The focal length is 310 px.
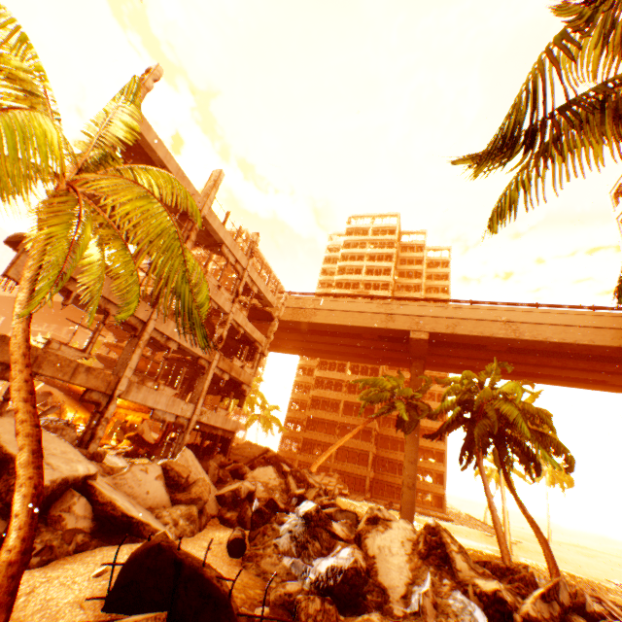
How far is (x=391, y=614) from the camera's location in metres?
7.00

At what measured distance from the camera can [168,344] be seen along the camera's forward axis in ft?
46.7

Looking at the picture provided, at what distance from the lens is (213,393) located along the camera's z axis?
22.5m

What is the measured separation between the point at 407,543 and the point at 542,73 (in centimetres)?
1129

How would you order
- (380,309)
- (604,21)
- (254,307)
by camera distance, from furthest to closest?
1. (380,309)
2. (254,307)
3. (604,21)

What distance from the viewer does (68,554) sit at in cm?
655

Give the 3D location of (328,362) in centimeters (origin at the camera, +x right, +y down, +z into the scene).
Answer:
(268, 819, 4900)

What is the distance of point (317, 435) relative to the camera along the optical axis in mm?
43969

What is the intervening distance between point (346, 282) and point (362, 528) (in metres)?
47.3

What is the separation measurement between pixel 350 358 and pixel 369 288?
19.7 meters

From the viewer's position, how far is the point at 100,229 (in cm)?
625

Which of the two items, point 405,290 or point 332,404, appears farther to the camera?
point 405,290

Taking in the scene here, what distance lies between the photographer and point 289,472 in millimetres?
17109

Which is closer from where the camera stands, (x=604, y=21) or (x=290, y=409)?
(x=604, y=21)

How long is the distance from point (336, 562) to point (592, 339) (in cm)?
2857

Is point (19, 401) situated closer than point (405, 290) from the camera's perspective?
Yes

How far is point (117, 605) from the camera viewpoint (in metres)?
5.08

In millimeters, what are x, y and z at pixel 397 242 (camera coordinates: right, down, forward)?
(15574, -12406, 56312)

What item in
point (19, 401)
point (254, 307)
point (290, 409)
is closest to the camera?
point (19, 401)

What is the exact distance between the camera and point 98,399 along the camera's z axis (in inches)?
442

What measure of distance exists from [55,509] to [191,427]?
8982mm

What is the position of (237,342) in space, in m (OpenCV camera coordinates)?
(-5.43, 2.34, 23.02)

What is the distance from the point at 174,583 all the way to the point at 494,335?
29006 millimetres
